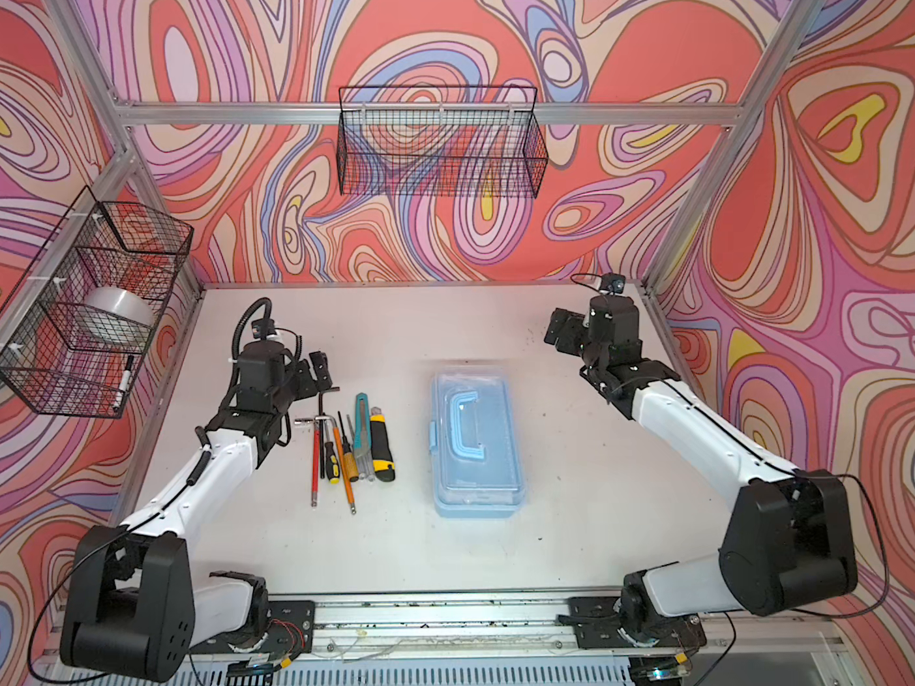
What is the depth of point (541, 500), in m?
0.88
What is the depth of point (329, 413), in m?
0.99
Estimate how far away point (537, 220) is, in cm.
115.3
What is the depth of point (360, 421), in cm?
96.2
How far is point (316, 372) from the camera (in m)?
0.80
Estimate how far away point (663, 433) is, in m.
0.58
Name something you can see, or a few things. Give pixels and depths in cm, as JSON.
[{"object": "orange handled hex key", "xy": [334, 426], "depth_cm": 97.1}, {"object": "clear tool box lid", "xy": [475, 445], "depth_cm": 81.5}, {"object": "teal utility knife", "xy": [362, 412], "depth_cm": 98.4}, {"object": "blue plastic tool box", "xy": [475, 451], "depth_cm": 81.1}, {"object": "red handled hex key", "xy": [315, 443], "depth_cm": 94.1}, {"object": "black yellow screwdriver", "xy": [332, 464], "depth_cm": 90.2}]
